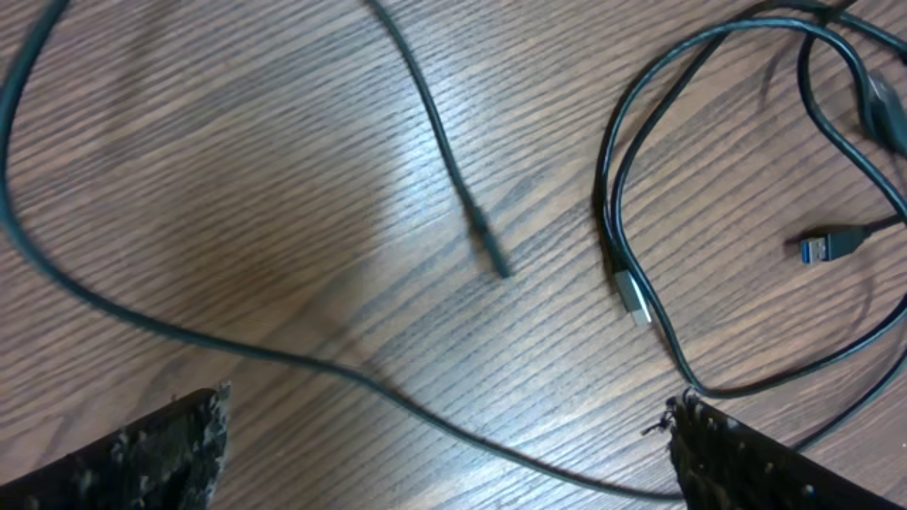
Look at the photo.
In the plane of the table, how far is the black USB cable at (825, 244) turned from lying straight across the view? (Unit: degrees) 14
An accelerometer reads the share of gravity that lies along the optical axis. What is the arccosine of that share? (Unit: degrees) 13
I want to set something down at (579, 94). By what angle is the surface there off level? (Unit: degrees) 0
